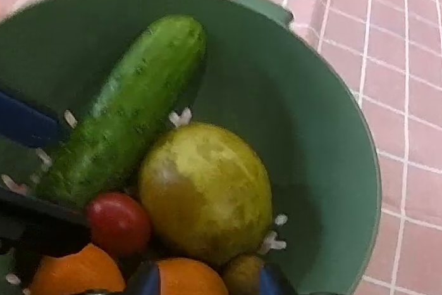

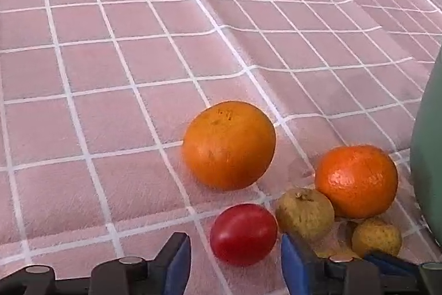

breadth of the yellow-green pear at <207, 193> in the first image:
57 millimetres.
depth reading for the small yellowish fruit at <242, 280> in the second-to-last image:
208 millimetres.
